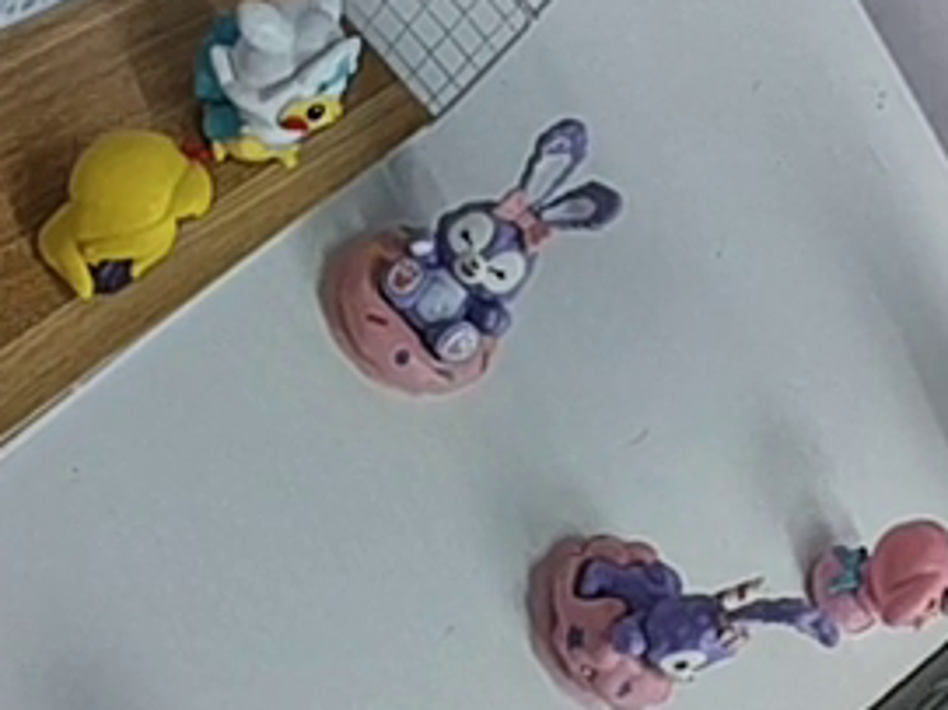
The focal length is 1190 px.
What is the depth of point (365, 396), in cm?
40.0
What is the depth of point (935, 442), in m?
0.577
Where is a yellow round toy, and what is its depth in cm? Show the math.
Location: (138, 187)
Opposite edges: (73, 170), (166, 250)
Apparent size = √((166 − 73)² + (250 − 170)²) = 123 px
Actual size ≈ 3.4 cm
Distance = focal length × actual size ÷ apparent size = 1190 × 3.4 ÷ 123 = 32.9 cm
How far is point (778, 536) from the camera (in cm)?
48.0
